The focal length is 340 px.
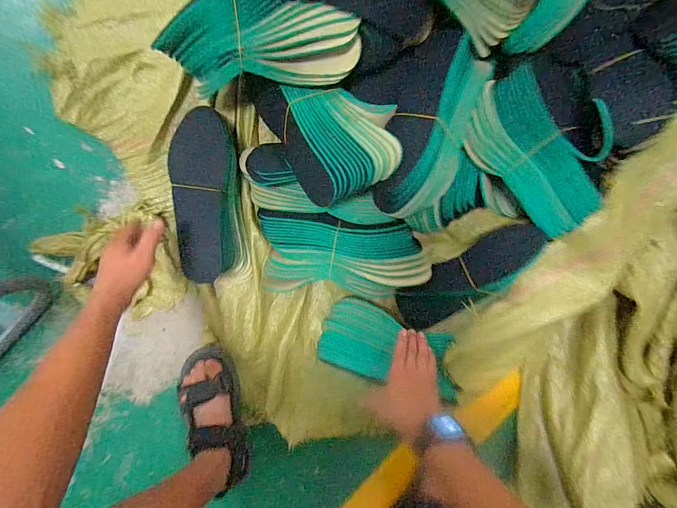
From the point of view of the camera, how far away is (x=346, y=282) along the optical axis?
614 mm

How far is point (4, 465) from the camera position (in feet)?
0.825

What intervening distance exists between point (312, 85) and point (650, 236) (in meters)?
0.623

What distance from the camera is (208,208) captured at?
56.0cm

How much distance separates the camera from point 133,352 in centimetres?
67.8

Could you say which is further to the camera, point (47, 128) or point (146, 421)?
point (146, 421)

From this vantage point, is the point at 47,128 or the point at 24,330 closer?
the point at 47,128

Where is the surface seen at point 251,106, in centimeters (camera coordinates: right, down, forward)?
(-15.6, -26.5, 61.2)

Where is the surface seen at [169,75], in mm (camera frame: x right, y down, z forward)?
(-309, -327, 621)

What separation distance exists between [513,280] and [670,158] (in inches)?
11.70

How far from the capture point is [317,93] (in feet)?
1.680

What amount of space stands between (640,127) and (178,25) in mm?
678

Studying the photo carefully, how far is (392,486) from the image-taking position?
76.5 cm

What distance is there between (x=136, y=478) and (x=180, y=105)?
0.750 m

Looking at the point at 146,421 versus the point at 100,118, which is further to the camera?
the point at 146,421

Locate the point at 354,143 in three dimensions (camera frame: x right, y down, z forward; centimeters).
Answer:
(2.4, -16.3, 50.0)

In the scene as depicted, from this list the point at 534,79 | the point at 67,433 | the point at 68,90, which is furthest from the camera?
the point at 68,90

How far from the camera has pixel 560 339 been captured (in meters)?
0.693

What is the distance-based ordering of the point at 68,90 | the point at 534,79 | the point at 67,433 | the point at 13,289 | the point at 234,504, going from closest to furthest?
the point at 67,433
the point at 534,79
the point at 68,90
the point at 13,289
the point at 234,504

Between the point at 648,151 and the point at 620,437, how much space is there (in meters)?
0.494

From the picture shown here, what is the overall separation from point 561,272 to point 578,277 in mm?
29

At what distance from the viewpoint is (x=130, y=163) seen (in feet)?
2.047

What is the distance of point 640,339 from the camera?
644 mm
